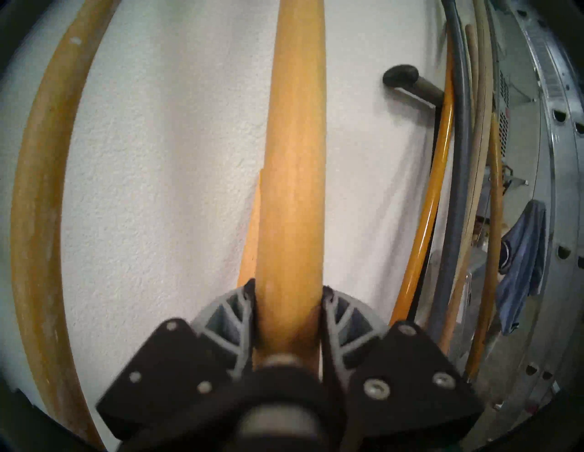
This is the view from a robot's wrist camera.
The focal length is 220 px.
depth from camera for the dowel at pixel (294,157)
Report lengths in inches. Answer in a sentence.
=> Along the camera's viewing axis, the dowel at pixel (294,157) is 3.6 inches out.
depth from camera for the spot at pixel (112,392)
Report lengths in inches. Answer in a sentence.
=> Along the camera's viewing axis, the spot at pixel (112,392) is 1.8 inches out.
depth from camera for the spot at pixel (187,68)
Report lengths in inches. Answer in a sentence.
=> Along the camera's viewing axis, the spot at pixel (187,68) is 7.7 inches out.
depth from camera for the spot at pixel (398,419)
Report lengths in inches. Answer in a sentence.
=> Along the camera's viewing axis, the spot at pixel (398,419) is 1.6 inches out.
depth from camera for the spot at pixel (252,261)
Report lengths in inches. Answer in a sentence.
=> Along the camera's viewing axis, the spot at pixel (252,261) is 8.7 inches out.
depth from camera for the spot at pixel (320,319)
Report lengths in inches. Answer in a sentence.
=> Along the camera's viewing axis, the spot at pixel (320,319) is 3.8 inches out.
